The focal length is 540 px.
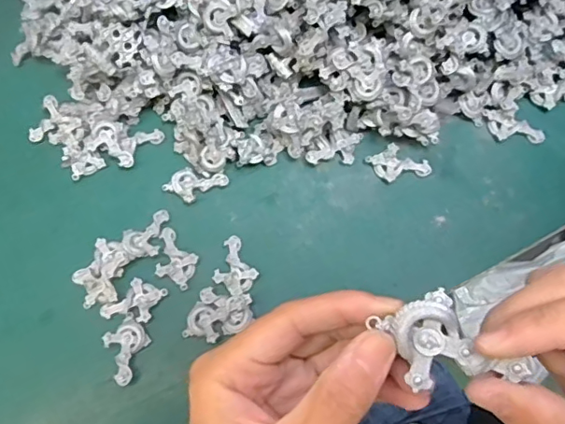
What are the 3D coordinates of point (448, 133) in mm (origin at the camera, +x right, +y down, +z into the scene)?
(138, -66, 460)

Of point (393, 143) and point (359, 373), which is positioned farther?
point (393, 143)

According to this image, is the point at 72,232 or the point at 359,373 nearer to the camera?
the point at 359,373

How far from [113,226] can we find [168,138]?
0.087m

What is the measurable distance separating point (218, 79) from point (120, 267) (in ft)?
0.543

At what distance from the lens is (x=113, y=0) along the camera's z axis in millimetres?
430

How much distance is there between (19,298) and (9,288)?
0.012 m

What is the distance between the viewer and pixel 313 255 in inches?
16.85

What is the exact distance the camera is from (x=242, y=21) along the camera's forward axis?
1.408 feet

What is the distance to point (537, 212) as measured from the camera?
44.1cm

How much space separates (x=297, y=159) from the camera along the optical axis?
0.450 m

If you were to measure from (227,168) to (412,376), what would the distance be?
29.4 centimetres

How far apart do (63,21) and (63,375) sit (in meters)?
0.294

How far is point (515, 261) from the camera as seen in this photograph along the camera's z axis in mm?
816

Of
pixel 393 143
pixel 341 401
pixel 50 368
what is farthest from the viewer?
pixel 393 143

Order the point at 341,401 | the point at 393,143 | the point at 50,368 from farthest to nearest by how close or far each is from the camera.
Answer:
the point at 393,143, the point at 50,368, the point at 341,401

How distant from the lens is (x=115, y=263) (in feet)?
1.365

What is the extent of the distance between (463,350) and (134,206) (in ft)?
1.053

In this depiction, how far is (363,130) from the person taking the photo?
45.6 centimetres

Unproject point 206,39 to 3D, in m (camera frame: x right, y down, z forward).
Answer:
(-0.060, -0.137, 0.431)

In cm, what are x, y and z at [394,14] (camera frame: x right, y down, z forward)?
(8.4, -14.9, 41.5)

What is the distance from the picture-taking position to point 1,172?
453 mm

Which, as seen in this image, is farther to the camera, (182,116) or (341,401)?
(182,116)
